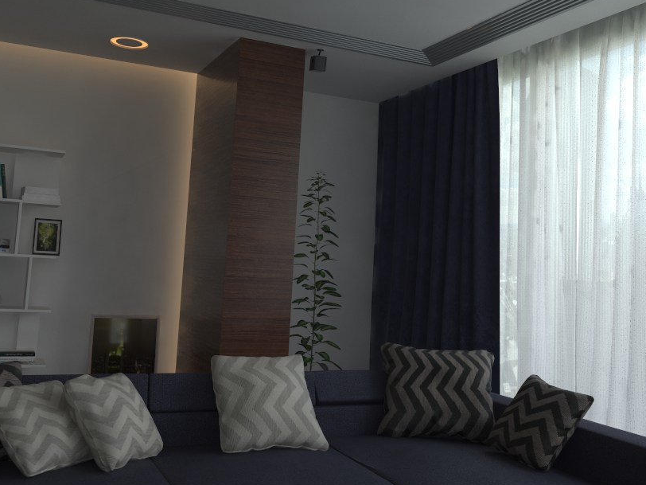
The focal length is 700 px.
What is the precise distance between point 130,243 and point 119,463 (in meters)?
2.72

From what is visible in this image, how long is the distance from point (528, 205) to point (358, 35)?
150cm

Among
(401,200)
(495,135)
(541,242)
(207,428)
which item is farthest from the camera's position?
(401,200)

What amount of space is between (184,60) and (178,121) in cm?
57

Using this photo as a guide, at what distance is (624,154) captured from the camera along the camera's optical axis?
375cm

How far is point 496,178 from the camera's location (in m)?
4.59

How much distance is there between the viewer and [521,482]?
283cm

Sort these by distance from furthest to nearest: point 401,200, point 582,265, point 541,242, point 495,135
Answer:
point 401,200 → point 495,135 → point 541,242 → point 582,265

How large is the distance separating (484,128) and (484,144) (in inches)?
4.4

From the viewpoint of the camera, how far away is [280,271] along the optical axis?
4496 mm

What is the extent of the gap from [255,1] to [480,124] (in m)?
1.81

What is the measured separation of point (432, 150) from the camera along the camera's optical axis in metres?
5.27

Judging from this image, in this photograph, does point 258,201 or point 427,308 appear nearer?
point 258,201

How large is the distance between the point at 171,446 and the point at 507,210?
261cm

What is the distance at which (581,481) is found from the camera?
2.98 metres

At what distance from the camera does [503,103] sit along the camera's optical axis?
4625 mm

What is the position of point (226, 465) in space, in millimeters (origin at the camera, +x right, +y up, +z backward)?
(-387, -887, -2883)

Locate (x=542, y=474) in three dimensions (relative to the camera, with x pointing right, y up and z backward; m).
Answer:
(0.90, -0.95, -2.99)

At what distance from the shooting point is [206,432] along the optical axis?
10.7ft

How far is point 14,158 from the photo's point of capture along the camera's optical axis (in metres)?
4.89

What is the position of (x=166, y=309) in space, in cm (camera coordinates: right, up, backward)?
(-118, -50, -535)

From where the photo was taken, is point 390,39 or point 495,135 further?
point 495,135

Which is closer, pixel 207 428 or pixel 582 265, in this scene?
pixel 207 428
